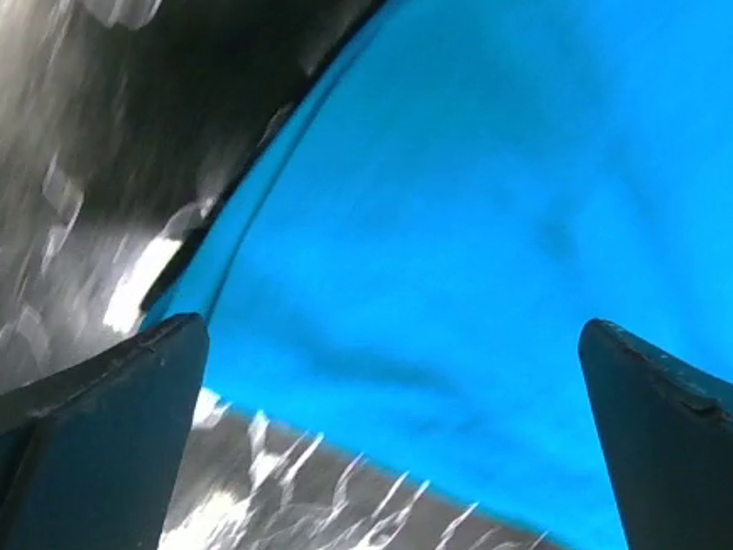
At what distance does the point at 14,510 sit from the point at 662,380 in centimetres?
9.3

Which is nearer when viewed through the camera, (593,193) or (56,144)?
(56,144)

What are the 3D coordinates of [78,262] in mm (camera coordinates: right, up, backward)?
(-71, 3, -167)

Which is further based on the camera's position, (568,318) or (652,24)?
(568,318)

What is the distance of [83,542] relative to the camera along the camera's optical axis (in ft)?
0.313

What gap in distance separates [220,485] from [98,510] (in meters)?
0.121

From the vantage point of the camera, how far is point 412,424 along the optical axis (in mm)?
219

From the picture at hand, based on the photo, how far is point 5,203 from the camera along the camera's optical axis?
0.510ft

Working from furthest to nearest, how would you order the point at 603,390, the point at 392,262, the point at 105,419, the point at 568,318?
the point at 568,318 > the point at 392,262 > the point at 603,390 > the point at 105,419

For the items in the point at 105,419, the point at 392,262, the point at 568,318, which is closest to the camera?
the point at 105,419

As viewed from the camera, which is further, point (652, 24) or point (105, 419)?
point (652, 24)

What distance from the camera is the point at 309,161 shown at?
165mm

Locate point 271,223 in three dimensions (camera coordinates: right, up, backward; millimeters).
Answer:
(-24, 13, -171)

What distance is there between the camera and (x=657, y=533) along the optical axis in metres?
0.108

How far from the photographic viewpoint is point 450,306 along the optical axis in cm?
19.8

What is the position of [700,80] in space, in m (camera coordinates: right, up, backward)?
(0.093, 0.054, -0.176)

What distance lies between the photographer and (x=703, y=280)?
21.6cm

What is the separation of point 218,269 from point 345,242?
3.4 centimetres

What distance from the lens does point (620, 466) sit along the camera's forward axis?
0.411ft

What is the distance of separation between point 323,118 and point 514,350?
3.95 inches

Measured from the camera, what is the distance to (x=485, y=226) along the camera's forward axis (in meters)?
0.186

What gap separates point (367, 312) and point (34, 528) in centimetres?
11.9

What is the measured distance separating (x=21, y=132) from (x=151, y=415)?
0.075m
